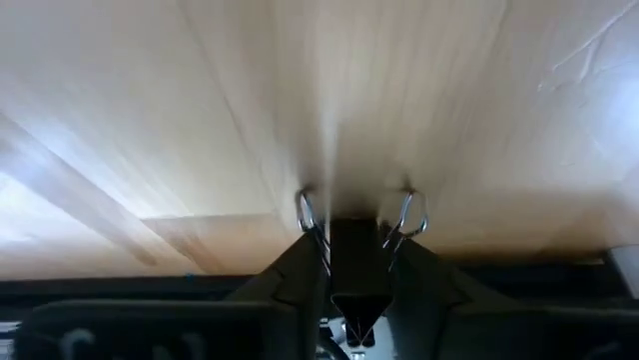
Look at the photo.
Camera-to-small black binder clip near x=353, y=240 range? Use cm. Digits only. 9.6
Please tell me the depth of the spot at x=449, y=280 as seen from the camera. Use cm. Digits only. 6.7
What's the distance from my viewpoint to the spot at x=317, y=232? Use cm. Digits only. 9.5
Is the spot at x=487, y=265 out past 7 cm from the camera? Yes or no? yes
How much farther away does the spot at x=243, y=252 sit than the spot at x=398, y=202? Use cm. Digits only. 3.2
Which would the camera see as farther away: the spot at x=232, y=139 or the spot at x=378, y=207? spot at x=378, y=207
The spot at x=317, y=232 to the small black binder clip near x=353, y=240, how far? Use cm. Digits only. 1.1
